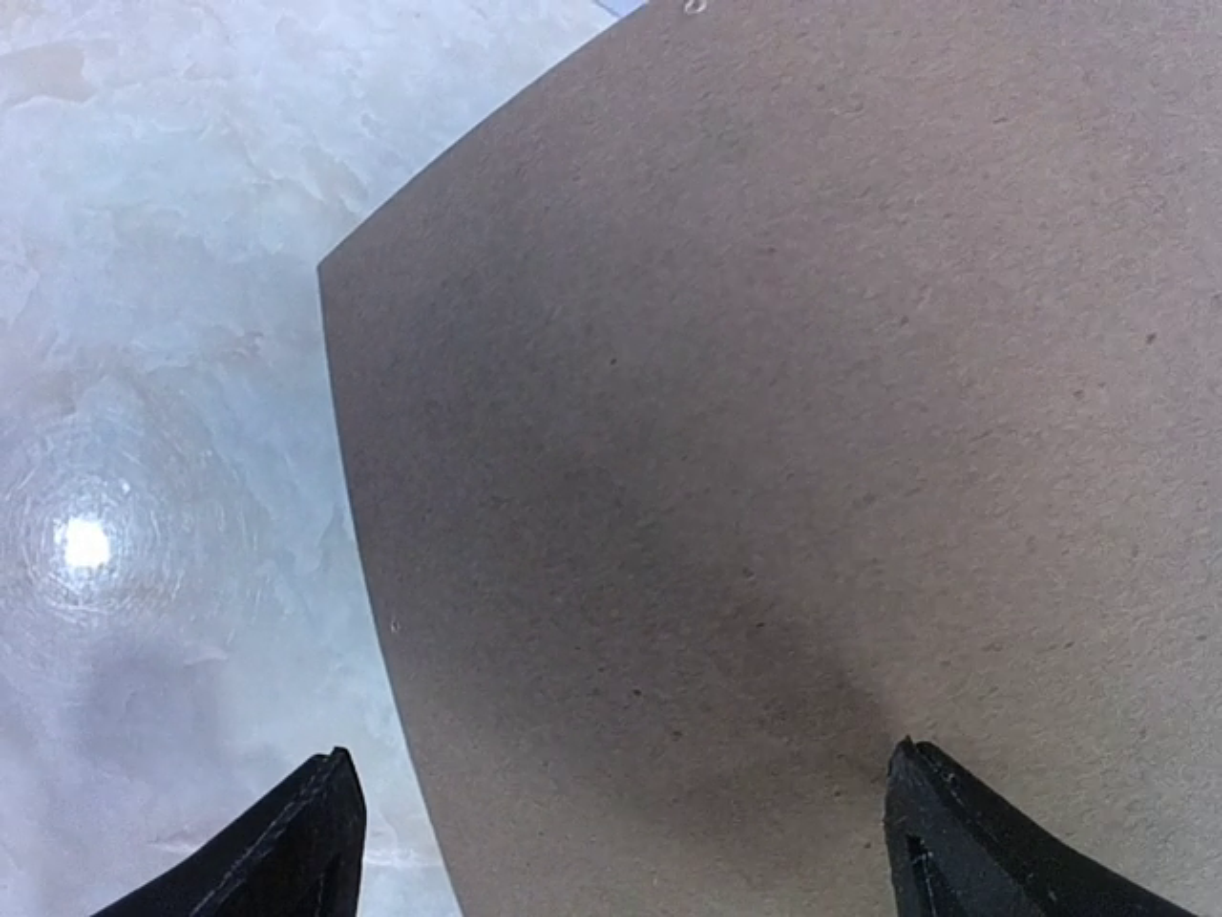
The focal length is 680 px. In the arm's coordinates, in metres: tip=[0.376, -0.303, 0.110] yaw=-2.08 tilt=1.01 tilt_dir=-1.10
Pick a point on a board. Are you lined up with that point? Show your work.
Board: pixel (802, 421)
Where the gripper would land, going straight down: (365, 736)
Gap right in the picture ≈ 0.023 m
Gap up in the picture ≈ 0.060 m
Picture right, in the arm's axes = (cos(yaw), sin(yaw)) = (cos(-2.08), sin(-2.08)) = (-0.487, -0.873)
Picture up, in the arm's axes = (-sin(yaw), cos(yaw)) = (0.873, -0.487)
Move = gap right · picture right + gap up · picture up = 0.023 · (-0.487, -0.873) + 0.060 · (0.873, -0.487) = (0.041, -0.049) m
Target = tip + move = (0.376, -0.303) + (0.041, -0.049) = (0.417, -0.352) m
Length of the move = √(0.041² + (-0.049)²) = 0.064 m
Lined up (within 0.02 m)? 0.064 ≥ 0.02, so no
